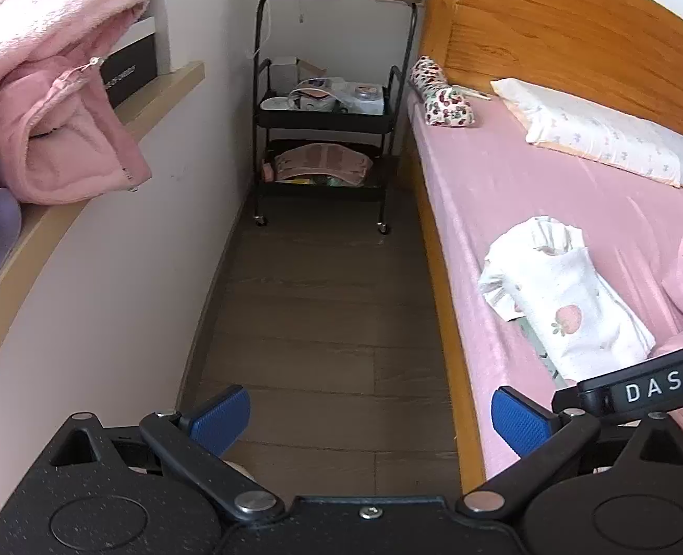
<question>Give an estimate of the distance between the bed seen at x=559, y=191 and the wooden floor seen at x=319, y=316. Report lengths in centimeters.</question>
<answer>Somewhere around 98.4 cm.</answer>
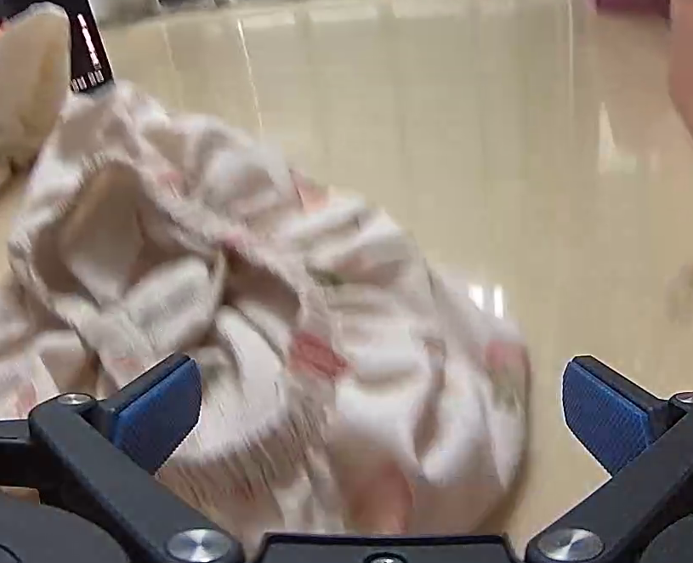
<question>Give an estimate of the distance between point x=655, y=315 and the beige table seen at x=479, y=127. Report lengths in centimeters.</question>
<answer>Somewhere around 22.3 cm.</answer>
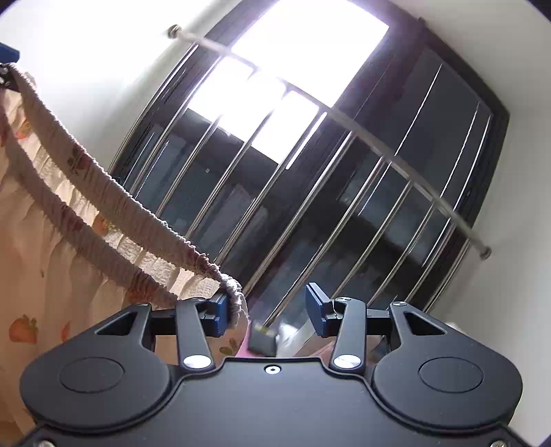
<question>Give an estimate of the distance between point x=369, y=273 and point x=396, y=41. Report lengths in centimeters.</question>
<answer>Somewhere around 103.0 cm.</answer>
